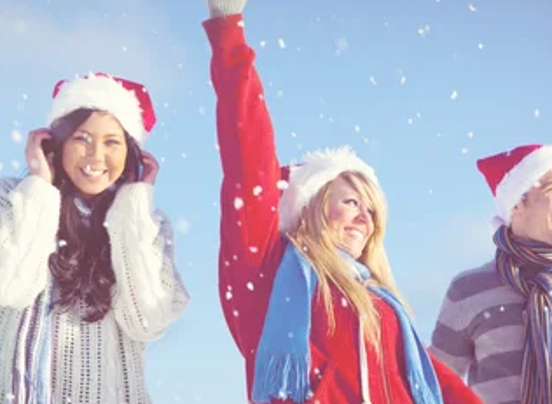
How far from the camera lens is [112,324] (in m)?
2.48

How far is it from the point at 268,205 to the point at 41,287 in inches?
23.1

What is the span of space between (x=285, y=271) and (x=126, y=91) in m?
0.75

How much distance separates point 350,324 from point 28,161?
3.00 feet

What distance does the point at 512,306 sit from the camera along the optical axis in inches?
118

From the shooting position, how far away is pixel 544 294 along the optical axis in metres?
2.96

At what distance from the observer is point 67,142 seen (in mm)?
2636

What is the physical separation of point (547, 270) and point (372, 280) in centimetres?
76

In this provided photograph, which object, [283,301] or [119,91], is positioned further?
[119,91]

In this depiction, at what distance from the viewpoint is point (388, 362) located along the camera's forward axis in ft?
7.61

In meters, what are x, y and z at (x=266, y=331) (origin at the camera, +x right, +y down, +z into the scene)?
(-0.02, 0.29, 2.28)

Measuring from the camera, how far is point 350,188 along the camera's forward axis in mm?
2609

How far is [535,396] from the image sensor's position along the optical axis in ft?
9.35

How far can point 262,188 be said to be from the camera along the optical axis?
2.35m

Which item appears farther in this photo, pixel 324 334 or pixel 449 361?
pixel 449 361

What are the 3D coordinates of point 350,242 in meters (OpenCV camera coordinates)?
(0.18, 0.10, 2.54)

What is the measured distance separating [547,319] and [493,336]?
161 millimetres

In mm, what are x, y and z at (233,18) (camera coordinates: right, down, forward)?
(-107, -455, 2530)

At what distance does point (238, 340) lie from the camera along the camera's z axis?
242cm

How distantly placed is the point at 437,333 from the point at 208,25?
1.19m

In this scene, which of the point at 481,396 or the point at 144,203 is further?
the point at 481,396
